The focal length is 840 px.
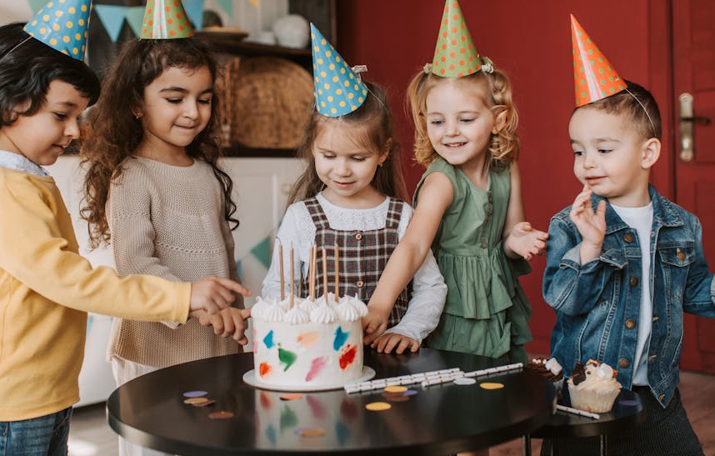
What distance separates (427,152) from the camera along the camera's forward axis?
171 cm

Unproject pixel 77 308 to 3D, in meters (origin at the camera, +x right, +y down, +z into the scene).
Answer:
(-0.37, 0.11, 1.13)

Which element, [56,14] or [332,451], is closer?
[332,451]

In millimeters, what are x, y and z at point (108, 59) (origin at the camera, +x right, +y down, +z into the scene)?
(-898, -608, 3027)

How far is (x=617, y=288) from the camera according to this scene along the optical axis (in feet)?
4.67

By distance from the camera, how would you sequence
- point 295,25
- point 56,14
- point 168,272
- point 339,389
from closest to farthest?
point 339,389 → point 56,14 → point 168,272 → point 295,25

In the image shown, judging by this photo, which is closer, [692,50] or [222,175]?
[222,175]

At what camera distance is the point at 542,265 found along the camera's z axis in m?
3.43

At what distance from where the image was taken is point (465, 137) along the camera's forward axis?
159 centimetres

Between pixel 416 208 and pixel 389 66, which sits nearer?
pixel 416 208

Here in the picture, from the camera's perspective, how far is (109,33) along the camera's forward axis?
9.59 feet

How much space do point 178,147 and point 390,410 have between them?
89 centimetres

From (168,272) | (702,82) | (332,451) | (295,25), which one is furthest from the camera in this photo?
(295,25)

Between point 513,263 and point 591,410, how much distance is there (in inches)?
24.4

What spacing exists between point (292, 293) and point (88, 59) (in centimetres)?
226

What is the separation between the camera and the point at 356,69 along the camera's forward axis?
5.19 feet

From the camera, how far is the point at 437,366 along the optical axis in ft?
3.88

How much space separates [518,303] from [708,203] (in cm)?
174

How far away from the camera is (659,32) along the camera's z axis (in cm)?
316

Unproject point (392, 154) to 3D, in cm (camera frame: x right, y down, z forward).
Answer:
(7, -15, 168)

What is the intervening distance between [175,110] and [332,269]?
42 cm

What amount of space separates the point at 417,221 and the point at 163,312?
552mm

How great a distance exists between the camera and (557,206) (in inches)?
135
